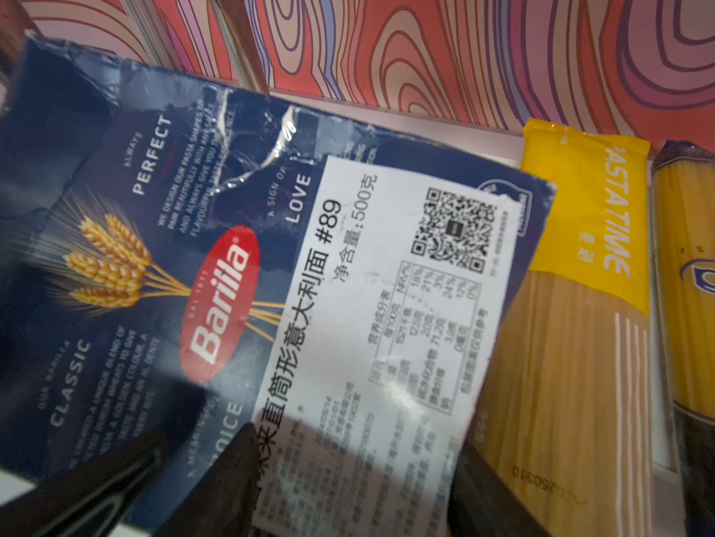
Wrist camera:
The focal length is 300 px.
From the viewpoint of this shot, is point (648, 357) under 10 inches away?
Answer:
yep
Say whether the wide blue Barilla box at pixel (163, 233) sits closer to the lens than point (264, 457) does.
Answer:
nope
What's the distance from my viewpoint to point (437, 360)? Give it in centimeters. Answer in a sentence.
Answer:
Point (437, 360) lies at roughly 8.8 centimeters from the camera.
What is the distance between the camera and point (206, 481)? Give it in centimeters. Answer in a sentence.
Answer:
The camera is separated from point (206, 481) by 6.9 centimeters.
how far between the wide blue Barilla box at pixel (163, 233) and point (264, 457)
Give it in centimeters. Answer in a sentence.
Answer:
A string stretched from the wide blue Barilla box at pixel (163, 233) to point (264, 457) would measure 7.9 centimeters.
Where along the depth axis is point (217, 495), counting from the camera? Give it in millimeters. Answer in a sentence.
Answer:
Seen from the camera, point (217, 495) lies at a depth of 66 millimeters.
